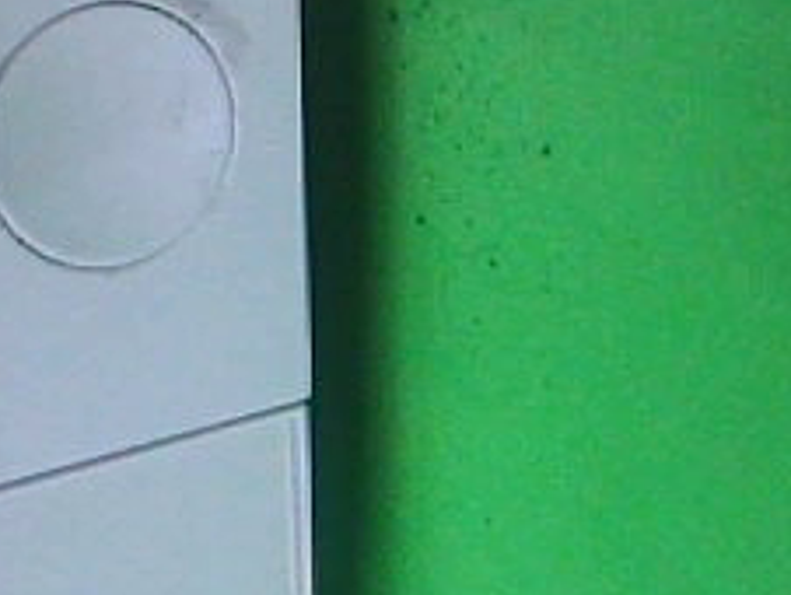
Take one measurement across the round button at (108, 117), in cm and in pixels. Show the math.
Physical size ≈ 3.3 cm
Edge pixels: (108, 5), (108, 267)
Size in the image = 267 - 5 = 262 px
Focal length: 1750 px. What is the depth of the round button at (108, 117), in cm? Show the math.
Distance = focal length * physical size / size in the image = 1750 * 3.3 / 262 = 22.0 cm
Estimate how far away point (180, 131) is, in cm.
22.4
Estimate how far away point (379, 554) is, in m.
0.267
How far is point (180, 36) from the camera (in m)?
0.218
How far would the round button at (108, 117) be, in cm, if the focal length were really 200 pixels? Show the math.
Distance = focal length * physical size / size in the image = 200 * 3.3 / 262 = 2.5 cm
